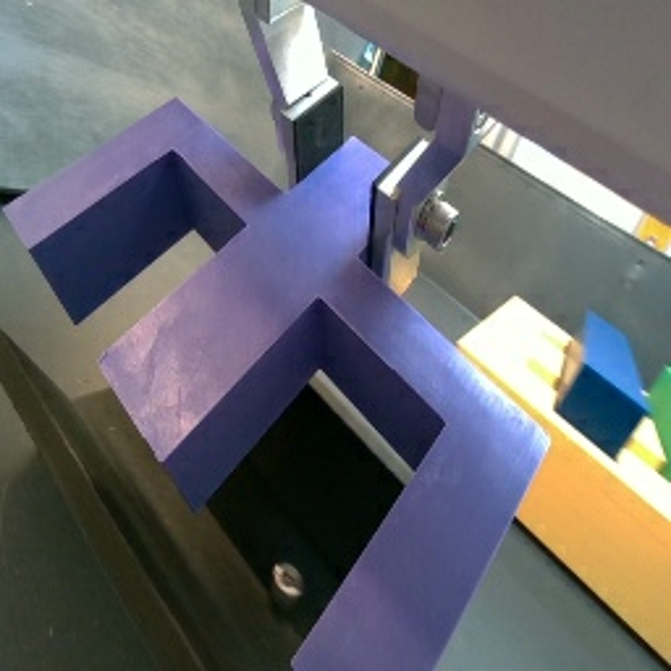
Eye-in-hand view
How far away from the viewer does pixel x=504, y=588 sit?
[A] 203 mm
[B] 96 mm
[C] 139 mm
[A] 203 mm
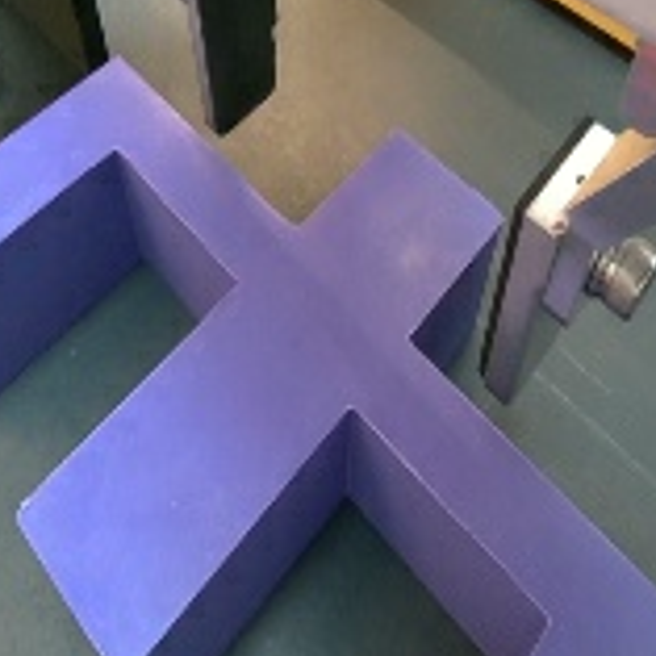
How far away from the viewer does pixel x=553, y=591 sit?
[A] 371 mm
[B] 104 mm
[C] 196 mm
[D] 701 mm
[B] 104 mm
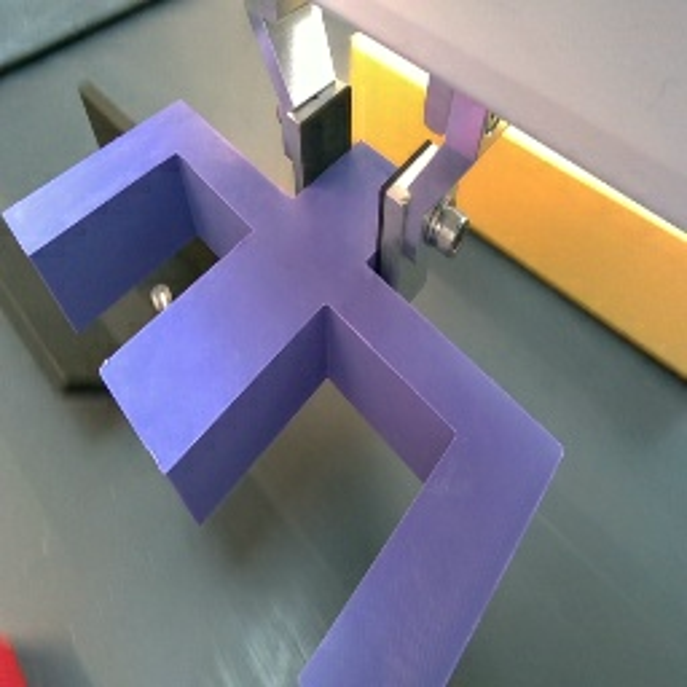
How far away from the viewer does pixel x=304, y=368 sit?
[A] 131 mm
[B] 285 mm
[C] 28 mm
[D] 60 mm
[A] 131 mm
